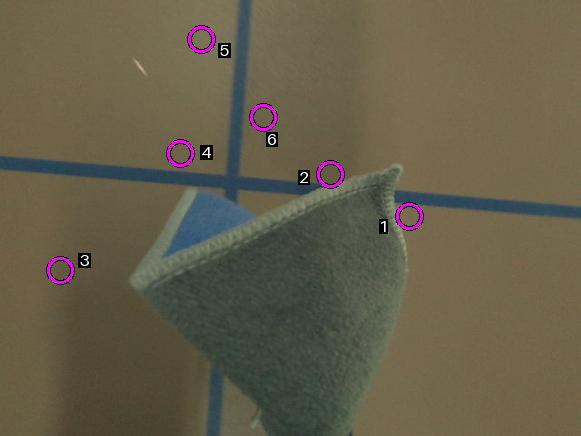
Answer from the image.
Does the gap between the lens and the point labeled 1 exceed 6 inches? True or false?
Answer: True
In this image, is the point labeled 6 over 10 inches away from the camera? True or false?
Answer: True
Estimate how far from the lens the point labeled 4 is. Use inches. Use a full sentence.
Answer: In camera coordinates, the point labeled 4 has a depth of 12.2 inches.
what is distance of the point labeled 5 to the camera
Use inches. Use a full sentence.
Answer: The range from the camera to the point labeled 5 is 12.4 inches.
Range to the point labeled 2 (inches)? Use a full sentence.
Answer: Relative to the camera, the point labeled 2 sits at a depth of 12.5 inches.
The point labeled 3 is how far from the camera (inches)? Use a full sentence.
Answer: The range from the camera to the point labeled 3 is 11.7 inches.
